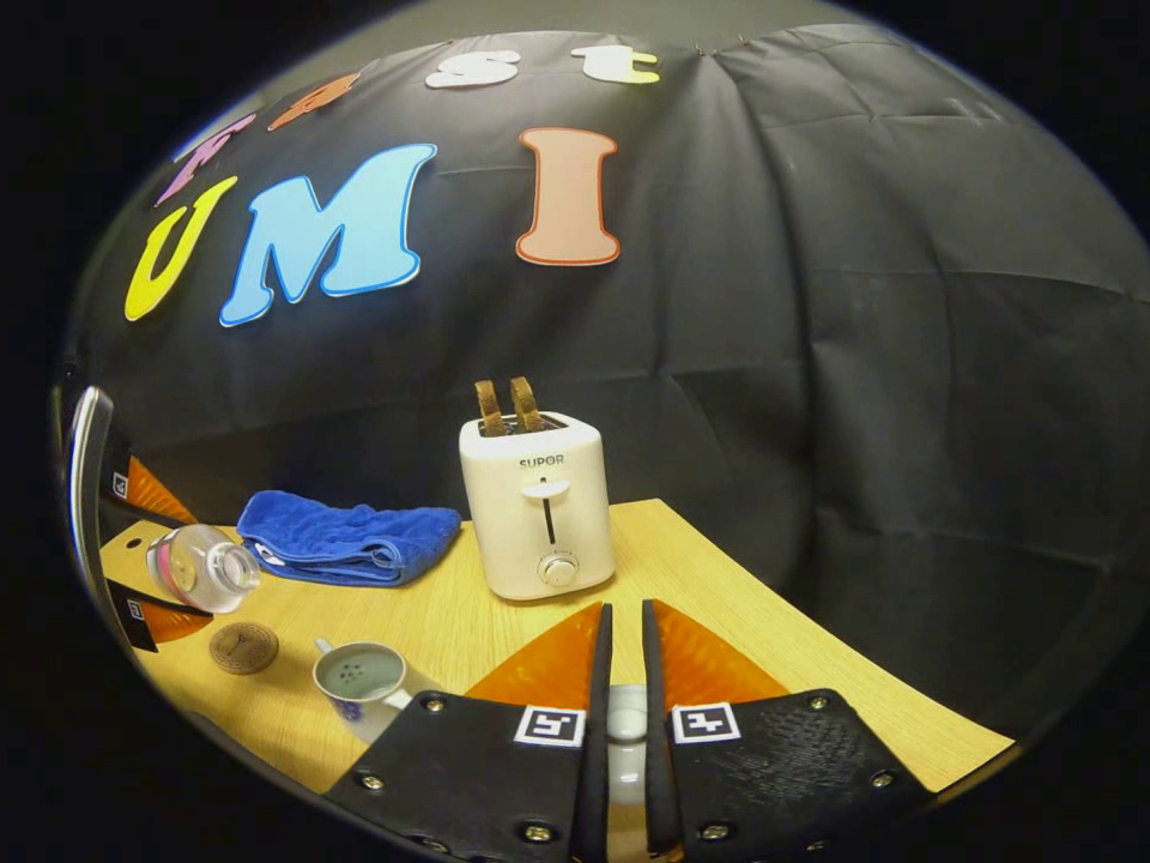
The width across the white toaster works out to 118 millimeters.
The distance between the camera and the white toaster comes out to 298 millimeters.
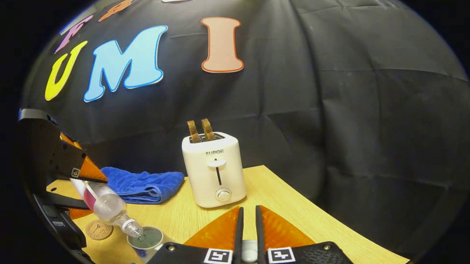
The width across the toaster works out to 120 millimeters.
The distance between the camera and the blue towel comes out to 340 millimeters.
